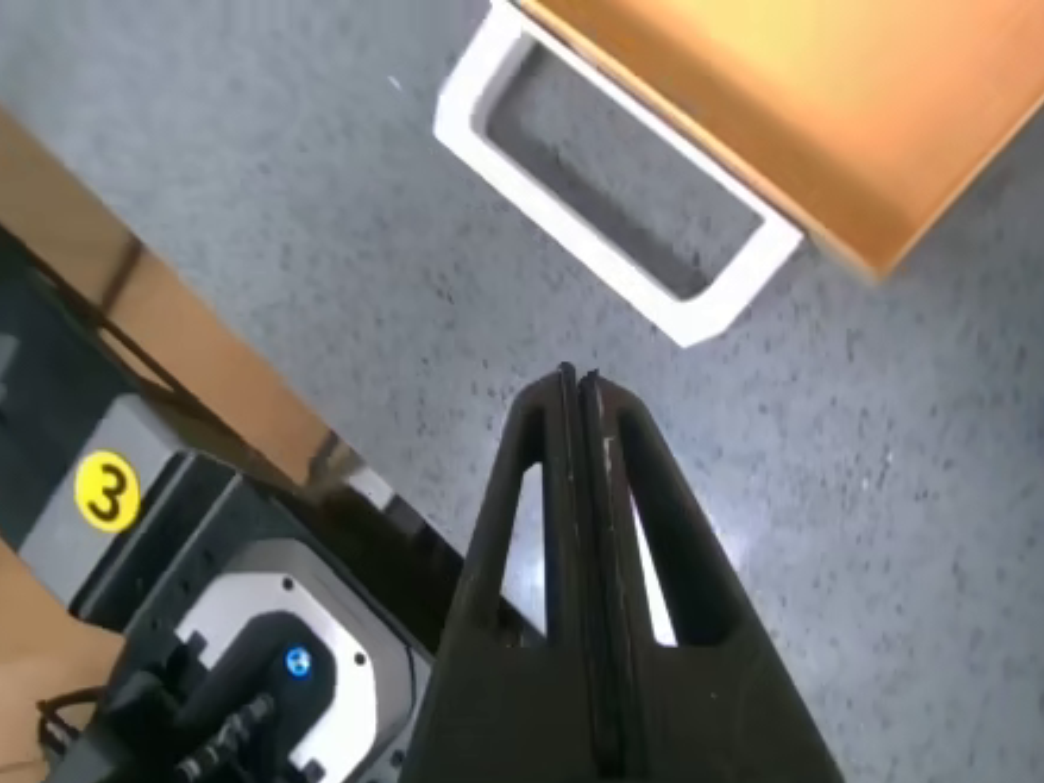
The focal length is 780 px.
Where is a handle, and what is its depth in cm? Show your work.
Position in the image: (693, 320)
Edges: (462, 56), (752, 298)
Size in the image = sqrt((752 - 462)^2 + (298 - 56)^2) = 378 px
Physical size ≈ 14.6 cm
Distance from the camera = focal length * physical size / size in the image = 780 * 14.6 / 378 = 30.1 cm
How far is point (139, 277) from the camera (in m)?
1.348
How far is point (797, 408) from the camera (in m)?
0.305
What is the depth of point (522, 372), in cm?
34.5
